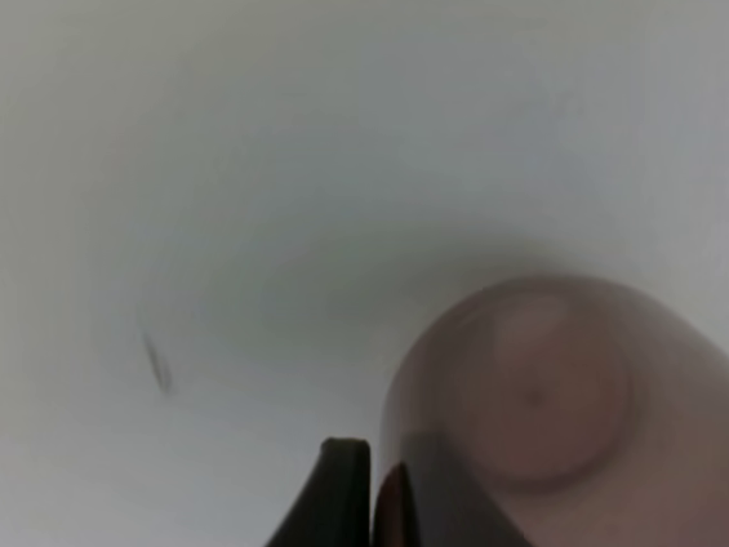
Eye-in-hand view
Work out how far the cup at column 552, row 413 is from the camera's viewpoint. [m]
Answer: Approximately 0.15 m.
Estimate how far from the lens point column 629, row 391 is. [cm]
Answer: Approximately 15 cm.
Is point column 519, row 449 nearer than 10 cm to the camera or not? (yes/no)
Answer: No.
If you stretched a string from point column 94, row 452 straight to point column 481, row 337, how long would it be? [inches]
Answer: Approximately 3 in.
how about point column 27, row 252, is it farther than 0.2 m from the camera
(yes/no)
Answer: No.
